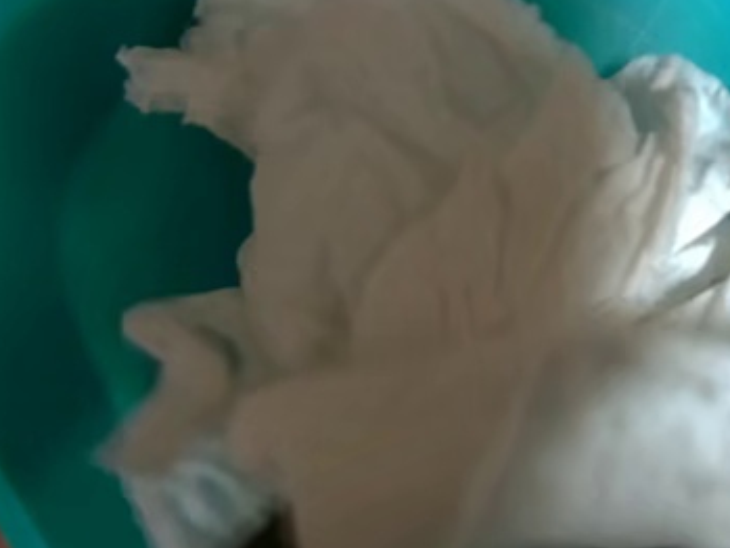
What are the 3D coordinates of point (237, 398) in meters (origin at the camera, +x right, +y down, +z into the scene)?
(-0.017, 0.016, 0.093)

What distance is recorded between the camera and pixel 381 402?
78 mm

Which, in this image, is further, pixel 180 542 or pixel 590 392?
pixel 180 542

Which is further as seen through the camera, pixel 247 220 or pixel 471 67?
pixel 247 220

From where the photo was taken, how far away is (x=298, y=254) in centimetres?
8.5

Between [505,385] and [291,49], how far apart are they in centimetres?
4.6

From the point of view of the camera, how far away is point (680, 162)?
3.01 inches

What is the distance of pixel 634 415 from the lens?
7.0 cm

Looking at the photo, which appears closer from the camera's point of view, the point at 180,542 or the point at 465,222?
the point at 465,222

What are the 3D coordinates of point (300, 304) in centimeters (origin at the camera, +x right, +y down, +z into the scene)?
(-0.8, 0.4, 8.6)

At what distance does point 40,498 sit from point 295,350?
0.052 m

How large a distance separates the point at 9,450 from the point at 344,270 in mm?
60

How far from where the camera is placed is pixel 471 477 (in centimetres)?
7.2

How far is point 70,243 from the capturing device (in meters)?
0.105

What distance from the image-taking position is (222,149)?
98 millimetres

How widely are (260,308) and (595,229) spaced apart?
1.68 inches

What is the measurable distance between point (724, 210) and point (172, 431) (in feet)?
0.263

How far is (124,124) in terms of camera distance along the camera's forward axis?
0.099m

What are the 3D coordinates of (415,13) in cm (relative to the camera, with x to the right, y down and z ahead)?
(0.6, -3.0, 7.8)

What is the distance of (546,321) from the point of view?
74 millimetres
